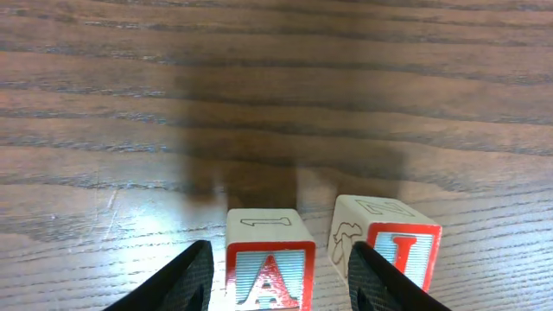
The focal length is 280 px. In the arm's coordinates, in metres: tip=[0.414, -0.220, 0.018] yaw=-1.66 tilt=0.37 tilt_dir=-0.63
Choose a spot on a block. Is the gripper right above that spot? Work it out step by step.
Block: pixel (270, 253)
Where the gripper would land: (275, 255)
Gap right in the picture ≈ -0.002 m
Gap up in the picture ≈ 0.003 m
Picture right, in the arm's axes = (cos(yaw), sin(yaw)) = (cos(-1.66), sin(-1.66)) = (-0.089, -0.996)
Picture up, in the arm's axes = (-sin(yaw), cos(yaw)) = (0.996, -0.089)
Move = gap right × picture right + gap up × picture up = -0.002 × (-0.089, -0.996) + 0.003 × (0.996, -0.089) = (0.003, 0.002) m
Target = tip + move = (0.414, -0.220) + (0.003, 0.002) = (0.417, -0.218) m
Distance to move = √(0.003² + 0.002²) = 0.004 m
Lined up (within 0.02 m)? 0.004 < 0.02, so yes
